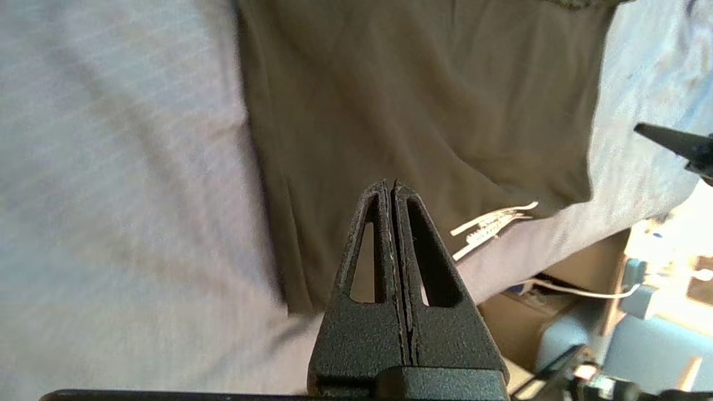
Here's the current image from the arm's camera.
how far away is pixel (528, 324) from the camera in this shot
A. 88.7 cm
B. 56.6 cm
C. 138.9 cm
C
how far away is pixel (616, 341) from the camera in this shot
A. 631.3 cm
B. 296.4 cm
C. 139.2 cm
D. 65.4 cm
C
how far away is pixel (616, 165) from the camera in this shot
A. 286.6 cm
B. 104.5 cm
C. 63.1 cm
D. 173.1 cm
C
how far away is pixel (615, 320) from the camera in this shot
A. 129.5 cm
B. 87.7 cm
A
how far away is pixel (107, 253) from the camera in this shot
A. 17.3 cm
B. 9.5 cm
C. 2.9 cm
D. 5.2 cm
A
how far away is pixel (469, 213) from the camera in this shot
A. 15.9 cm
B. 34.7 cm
B
